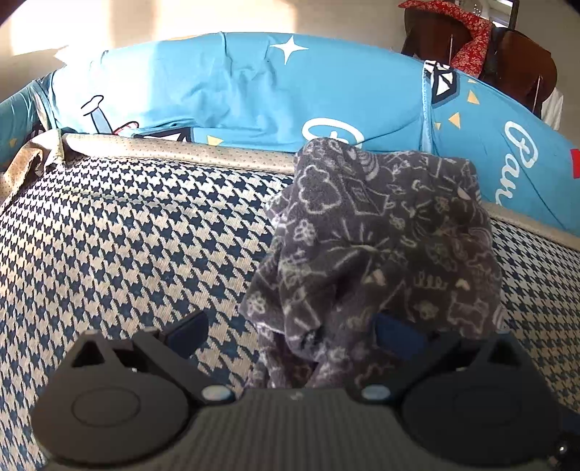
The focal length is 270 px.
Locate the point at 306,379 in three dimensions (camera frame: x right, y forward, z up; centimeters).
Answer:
(0.7, 15.0, -7.8)

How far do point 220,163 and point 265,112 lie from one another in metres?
0.09

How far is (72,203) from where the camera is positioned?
0.25 metres

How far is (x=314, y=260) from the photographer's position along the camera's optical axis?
0.510 feet

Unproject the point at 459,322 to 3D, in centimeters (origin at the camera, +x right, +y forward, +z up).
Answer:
(11.2, 15.6, -5.0)

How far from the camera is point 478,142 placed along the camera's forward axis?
0.30 metres

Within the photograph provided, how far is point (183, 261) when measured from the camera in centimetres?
23.4

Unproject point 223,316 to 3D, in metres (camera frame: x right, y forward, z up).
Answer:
(-0.057, 0.205, -0.053)

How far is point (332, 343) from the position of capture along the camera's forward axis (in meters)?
0.13

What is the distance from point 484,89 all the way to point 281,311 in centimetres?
40.2

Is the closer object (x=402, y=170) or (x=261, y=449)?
(x=261, y=449)

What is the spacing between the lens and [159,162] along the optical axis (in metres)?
0.33

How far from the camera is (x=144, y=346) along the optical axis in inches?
3.01

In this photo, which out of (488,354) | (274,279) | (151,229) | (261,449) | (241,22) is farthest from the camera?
(241,22)

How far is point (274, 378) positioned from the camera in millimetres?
151

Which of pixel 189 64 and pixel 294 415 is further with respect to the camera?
pixel 189 64

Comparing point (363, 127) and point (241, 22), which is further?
point (241, 22)

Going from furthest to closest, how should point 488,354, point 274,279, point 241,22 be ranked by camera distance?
point 241,22 > point 274,279 > point 488,354

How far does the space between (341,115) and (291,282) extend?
0.841 feet

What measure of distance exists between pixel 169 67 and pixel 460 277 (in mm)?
437

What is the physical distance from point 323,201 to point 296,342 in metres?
0.09

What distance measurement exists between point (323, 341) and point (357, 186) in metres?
0.12

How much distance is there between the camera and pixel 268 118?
325 millimetres
